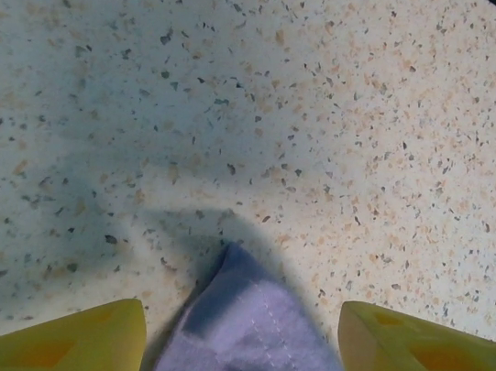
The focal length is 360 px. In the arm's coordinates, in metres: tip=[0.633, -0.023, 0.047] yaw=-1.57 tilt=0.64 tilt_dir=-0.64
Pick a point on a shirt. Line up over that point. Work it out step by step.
Shirt: at (250, 339)
Going straight down, the gripper lands at: (216, 299)
Offset right in the picture ~ 0.015 m
Offset up in the picture ~ -0.018 m
Picture right, in the arm's axes = (cos(yaw), sin(yaw)) = (cos(-1.57), sin(-1.57)) = (0.001, -1.000)
Picture up, in the arm's axes = (-sin(yaw), cos(yaw)) = (1.000, 0.001)
Move = offset right * picture right + offset up * picture up = 0.015 * (0.001, -1.000) + (-0.018) * (1.000, 0.001) = (-0.018, -0.015) m
Target = tip + move = (0.633, -0.023) + (-0.018, -0.015) = (0.615, -0.038) m
Length of the move = sqrt((-0.018)**2 + (-0.015)**2) = 0.023 m
Already lined up (within 0.02 m)? 0.023 >= 0.02, so no
